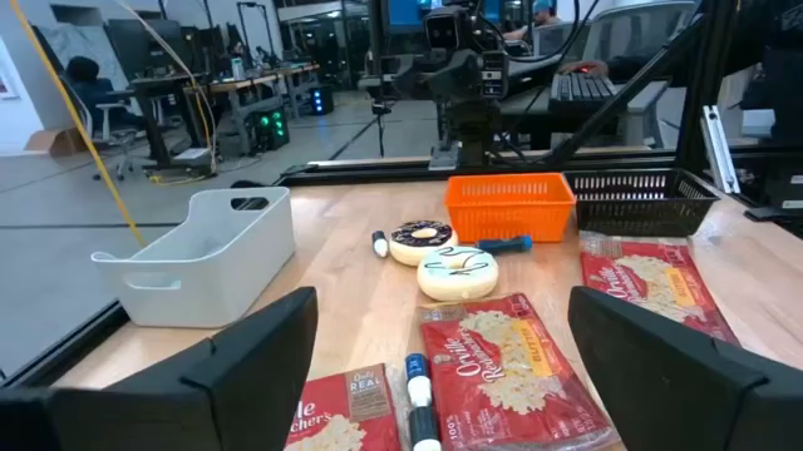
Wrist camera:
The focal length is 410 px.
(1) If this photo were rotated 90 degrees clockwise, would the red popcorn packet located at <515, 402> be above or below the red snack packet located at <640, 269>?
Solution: above
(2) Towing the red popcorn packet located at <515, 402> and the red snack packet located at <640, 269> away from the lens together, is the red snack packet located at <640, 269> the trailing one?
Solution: no
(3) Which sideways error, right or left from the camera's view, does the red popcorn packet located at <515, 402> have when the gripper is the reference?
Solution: right
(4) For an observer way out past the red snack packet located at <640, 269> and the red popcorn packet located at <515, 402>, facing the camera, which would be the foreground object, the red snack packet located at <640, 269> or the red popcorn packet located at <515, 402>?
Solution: the red snack packet
